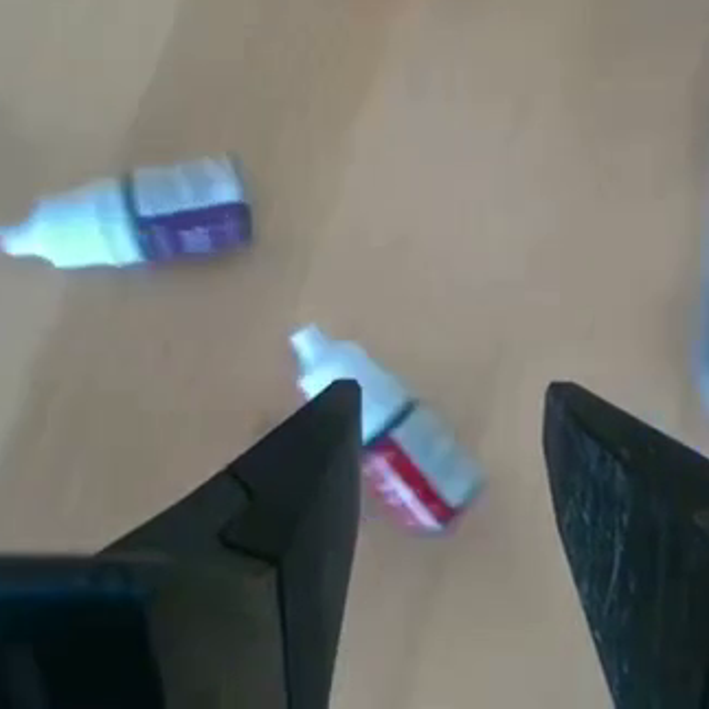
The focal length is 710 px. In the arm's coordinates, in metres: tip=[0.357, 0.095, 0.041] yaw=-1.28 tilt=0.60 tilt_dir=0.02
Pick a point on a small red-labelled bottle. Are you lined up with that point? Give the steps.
Small red-labelled bottle: at (415, 464)
Spot straight below the gripper: (407, 445)
Offset right in the image: about 0.002 m
Offset up in the image: about -0.004 m
Image right, in the arm's axes = (cos(yaw), sin(yaw)) = (cos(-1.28), sin(-1.28)) = (0.287, -0.958)
Image up, in the arm's axes = (-sin(yaw), cos(yaw)) = (0.958, 0.287)
Move = offset right * image right + offset up * image up = 0.002 * (0.287, -0.958) + (-0.004) * (0.958, 0.287) = (-0.003, -0.003) m
New position = tip + move = (0.357, 0.095) + (-0.003, -0.003) = (0.354, 0.092) m
Length of the move = sqrt((-0.003)^2 + (-0.003)^2) = 0.004 m
Lined up (within 0.02 m)? 0.004 < 0.02, so yes
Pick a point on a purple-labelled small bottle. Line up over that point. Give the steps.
Purple-labelled small bottle: at (167, 214)
Spot straight below the gripper: (407, 445)
Offset right in the image: about -0.048 m
Offset up in the image: about 0.043 m
Image right, in the arm's axes = (cos(yaw), sin(yaw)) = (cos(-1.28), sin(-1.28)) = (0.287, -0.958)
Image up, in the arm's axes = (-sin(yaw), cos(yaw)) = (0.958, 0.287)
Move = offset right * image right + offset up * image up = -0.048 * (0.287, -0.958) + 0.043 * (0.958, 0.287) = (0.027, 0.058) m
New position = tip + move = (0.357, 0.095) + (0.027, 0.058) = (0.384, 0.153) m
Length of the move = sqrt(0.027^2 + 0.058^2) = 0.064 m
Lined up to begin with (within 0.02 m)? 0.064 >= 0.02, so no
